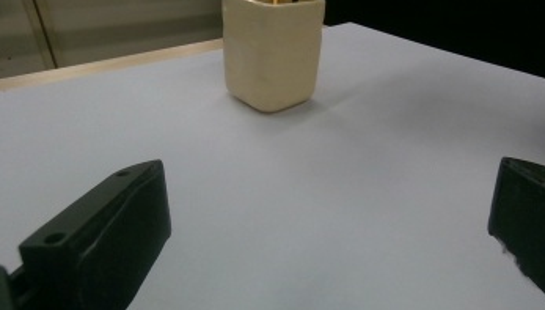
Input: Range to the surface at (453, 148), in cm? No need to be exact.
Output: Estimated at 32 cm.
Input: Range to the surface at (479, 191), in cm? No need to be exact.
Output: Its depth is about 27 cm.
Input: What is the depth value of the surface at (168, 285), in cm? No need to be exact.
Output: Somewhere near 19 cm.
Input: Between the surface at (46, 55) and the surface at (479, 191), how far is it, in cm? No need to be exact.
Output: Roughly 150 cm in a straight line.
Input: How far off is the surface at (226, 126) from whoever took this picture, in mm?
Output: 334 mm.
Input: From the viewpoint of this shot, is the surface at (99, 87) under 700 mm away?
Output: Yes.
